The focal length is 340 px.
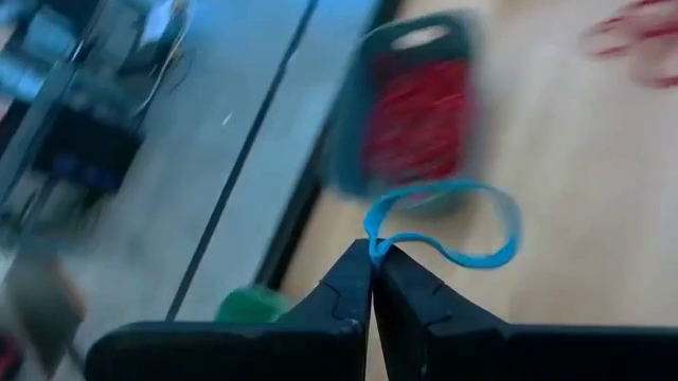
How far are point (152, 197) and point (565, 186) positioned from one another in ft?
7.482

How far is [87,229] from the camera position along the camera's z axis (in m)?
2.390

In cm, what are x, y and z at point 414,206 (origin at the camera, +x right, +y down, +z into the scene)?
(5.6, 1.0, 26.3)

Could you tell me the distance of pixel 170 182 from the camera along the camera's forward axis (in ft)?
6.701

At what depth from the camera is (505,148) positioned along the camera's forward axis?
0.262 metres

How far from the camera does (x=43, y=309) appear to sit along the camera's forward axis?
230.9 cm

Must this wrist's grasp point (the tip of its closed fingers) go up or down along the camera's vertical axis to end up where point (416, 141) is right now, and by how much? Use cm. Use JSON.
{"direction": "up", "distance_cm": 6.2}

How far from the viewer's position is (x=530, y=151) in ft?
0.824

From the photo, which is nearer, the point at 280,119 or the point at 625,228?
the point at 625,228

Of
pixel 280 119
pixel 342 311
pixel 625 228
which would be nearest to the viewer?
pixel 342 311

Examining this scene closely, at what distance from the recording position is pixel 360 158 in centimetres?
29.6

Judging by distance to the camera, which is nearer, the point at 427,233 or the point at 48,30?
the point at 427,233

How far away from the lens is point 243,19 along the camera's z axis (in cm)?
218.6

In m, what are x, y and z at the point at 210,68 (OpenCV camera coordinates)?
(-0.856, -0.818, 2.220)

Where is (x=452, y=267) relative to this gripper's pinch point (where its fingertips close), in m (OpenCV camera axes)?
(0.072, 0.035, 0.143)

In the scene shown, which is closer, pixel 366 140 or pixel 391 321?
pixel 391 321

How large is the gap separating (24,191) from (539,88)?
3.065 meters

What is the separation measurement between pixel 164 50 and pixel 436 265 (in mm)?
2962

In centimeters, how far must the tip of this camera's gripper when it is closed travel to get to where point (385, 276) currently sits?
2.7

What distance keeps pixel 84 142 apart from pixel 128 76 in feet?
2.550

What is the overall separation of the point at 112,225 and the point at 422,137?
2.503 m

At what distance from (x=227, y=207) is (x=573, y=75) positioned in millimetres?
1628

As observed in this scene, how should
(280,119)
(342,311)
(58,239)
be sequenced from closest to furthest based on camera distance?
(342,311) → (280,119) → (58,239)

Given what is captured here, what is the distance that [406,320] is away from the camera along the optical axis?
0.068 metres

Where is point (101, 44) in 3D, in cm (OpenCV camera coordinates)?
(-191.4, -118.6, 269.8)

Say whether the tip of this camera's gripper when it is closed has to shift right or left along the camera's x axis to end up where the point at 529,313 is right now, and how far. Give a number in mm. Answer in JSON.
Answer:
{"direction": "right", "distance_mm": 110}

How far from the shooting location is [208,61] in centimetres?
226.1
